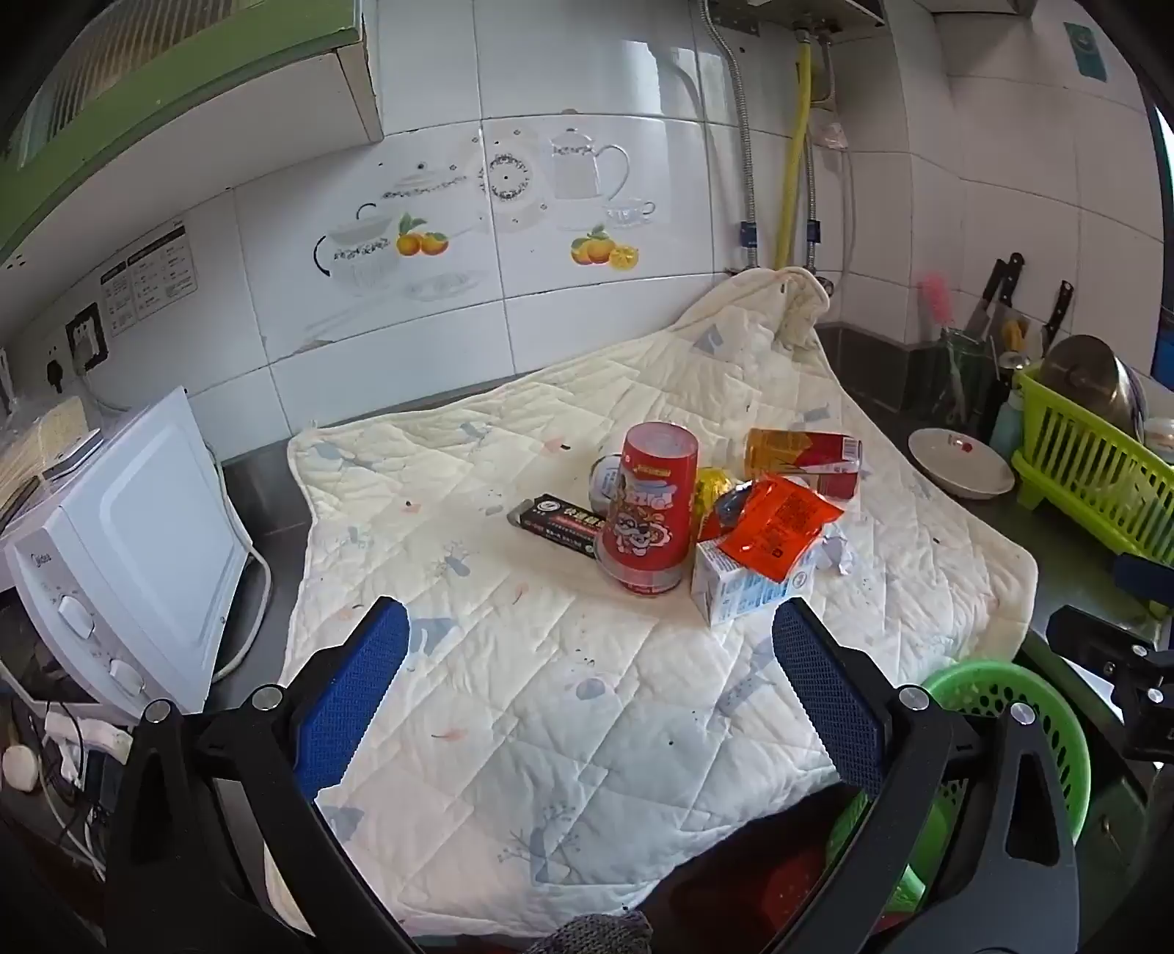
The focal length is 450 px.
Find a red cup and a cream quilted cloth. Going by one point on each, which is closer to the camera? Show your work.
Red cup: pixel (642, 548), depth ~ 35.7 cm
Cream quilted cloth: pixel (564, 737), depth ~ 28.6 cm
Comparison: 28.6 < 35.7
Answer: cream quilted cloth
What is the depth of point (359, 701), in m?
0.080
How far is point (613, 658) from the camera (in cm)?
34.4
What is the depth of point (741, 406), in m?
0.590
